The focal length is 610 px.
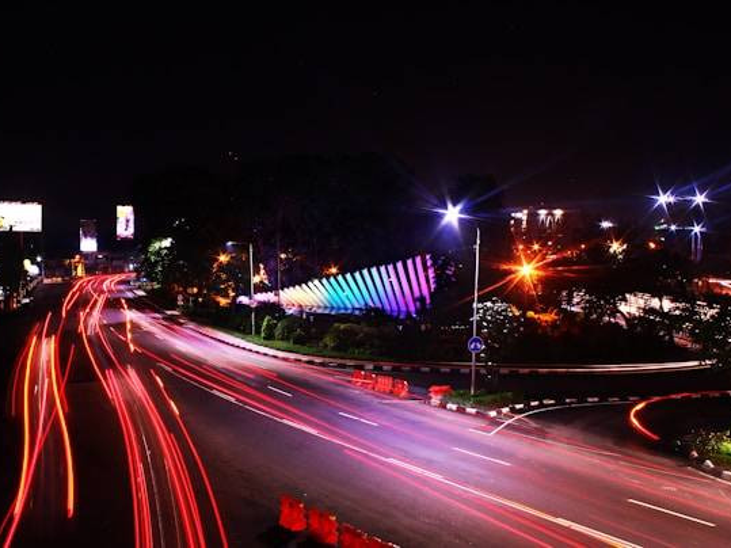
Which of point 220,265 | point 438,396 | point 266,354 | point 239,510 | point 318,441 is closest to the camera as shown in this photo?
point 239,510

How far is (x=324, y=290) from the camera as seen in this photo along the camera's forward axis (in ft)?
159

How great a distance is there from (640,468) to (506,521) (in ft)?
19.9

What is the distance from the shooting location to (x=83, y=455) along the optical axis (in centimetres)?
1685

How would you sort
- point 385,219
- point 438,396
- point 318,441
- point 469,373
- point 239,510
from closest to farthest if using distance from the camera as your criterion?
point 239,510 → point 318,441 → point 438,396 → point 469,373 → point 385,219

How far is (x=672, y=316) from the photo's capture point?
30349mm

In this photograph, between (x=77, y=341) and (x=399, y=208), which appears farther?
(x=399, y=208)

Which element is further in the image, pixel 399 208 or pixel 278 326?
pixel 399 208

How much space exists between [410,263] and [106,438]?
25.8 meters

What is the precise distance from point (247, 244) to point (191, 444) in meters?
48.9

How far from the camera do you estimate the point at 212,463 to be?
16.3 m

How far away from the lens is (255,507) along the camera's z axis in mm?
13325

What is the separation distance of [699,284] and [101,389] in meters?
54.9

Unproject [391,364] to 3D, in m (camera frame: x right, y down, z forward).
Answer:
(1.38, 4.83, 32.73)

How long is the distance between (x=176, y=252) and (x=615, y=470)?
207ft

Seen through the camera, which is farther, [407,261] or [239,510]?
[407,261]

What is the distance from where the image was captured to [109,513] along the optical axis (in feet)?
42.7

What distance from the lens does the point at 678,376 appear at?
3223cm

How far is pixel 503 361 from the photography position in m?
33.6

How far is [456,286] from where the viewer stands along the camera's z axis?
4161 centimetres

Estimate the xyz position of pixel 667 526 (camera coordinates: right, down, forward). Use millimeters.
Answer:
(6194, 5183, 12663)

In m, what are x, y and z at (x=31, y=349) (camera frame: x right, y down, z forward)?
(-20.44, 4.61, 36.86)

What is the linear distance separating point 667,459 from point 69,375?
25.0 m
